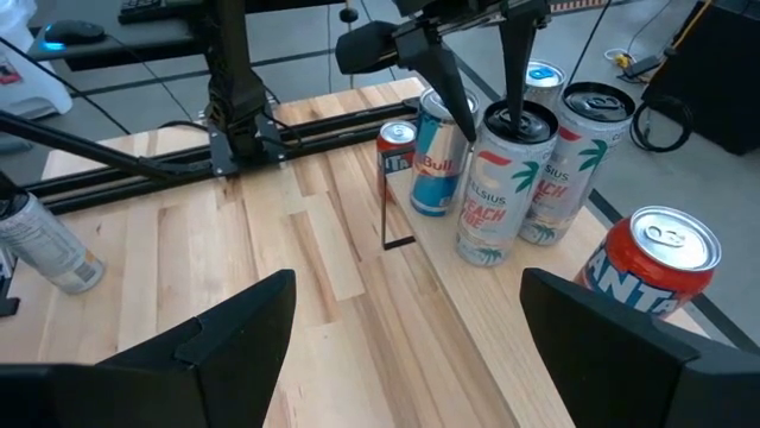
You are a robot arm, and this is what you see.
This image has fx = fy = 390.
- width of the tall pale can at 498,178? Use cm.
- I'd say 5.0 centimeters.
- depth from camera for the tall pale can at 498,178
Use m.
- The camera is 0.284 meters from the tall pale can at 498,178.
